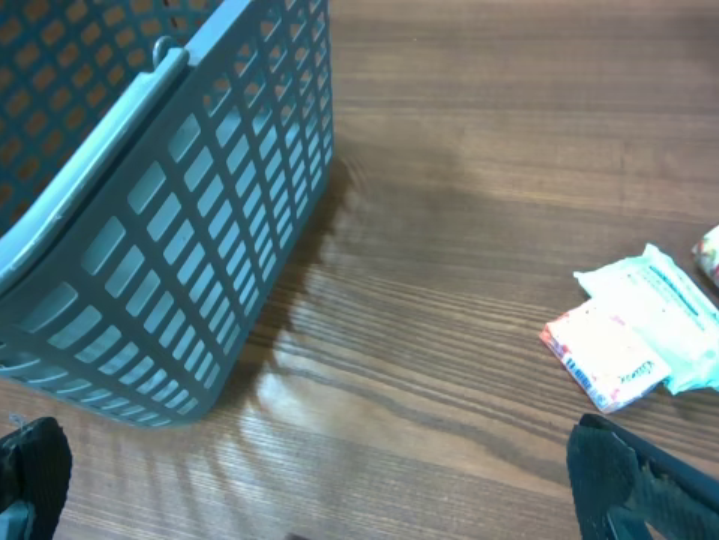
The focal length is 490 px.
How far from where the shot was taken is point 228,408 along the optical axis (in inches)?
16.31

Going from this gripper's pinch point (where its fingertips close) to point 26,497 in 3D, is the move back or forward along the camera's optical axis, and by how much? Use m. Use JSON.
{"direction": "back", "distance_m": 0.019}

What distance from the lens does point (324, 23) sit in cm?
38.6

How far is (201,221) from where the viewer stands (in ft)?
0.934

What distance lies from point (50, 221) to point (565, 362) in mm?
364

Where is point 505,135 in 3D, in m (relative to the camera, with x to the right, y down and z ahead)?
(0.163, -0.151, 0.561)

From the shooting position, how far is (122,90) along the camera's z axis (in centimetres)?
51.1

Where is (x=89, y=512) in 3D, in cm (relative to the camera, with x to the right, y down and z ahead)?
(-22.2, 19.8, 37.8)

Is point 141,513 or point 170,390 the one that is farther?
point 141,513

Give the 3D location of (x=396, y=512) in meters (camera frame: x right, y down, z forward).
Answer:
(0.026, 0.178, 0.358)

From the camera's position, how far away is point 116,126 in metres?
0.184

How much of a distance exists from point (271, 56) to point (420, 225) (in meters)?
0.237

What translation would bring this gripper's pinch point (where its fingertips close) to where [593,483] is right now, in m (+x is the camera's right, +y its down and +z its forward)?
(0.049, 0.004, -0.007)

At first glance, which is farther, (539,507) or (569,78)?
(569,78)

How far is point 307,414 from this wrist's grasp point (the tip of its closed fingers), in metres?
0.323

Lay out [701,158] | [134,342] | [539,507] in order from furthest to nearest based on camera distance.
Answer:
[701,158] > [539,507] > [134,342]

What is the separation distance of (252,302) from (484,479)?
0.228 m

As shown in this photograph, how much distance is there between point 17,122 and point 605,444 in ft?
1.678

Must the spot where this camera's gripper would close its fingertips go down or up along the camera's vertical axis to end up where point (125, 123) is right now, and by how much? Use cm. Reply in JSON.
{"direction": "up", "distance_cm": 9.2}

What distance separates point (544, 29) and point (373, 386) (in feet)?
1.775

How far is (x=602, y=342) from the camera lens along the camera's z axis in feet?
1.259

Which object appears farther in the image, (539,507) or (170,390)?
(539,507)

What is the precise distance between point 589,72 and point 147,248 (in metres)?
0.576

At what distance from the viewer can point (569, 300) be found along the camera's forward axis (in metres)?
0.438

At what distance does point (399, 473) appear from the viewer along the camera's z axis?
1.222ft

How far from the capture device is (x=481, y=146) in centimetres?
55.6

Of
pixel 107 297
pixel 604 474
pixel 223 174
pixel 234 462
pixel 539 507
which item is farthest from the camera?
pixel 234 462
